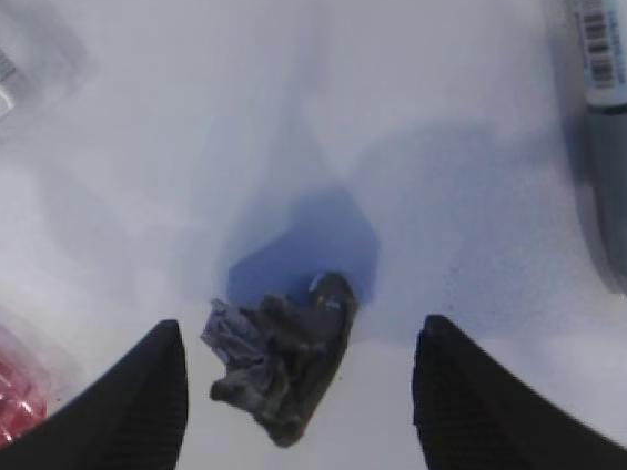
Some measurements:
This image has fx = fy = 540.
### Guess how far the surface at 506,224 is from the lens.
4.9 in.

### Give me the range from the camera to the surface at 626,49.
3.9 in.

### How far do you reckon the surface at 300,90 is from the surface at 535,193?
2.2 in.

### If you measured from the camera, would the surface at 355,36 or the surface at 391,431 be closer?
The surface at 355,36.

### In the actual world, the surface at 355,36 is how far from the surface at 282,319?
2.4 in.

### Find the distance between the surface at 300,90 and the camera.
4.4 in.

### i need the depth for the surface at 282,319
4.6 in.

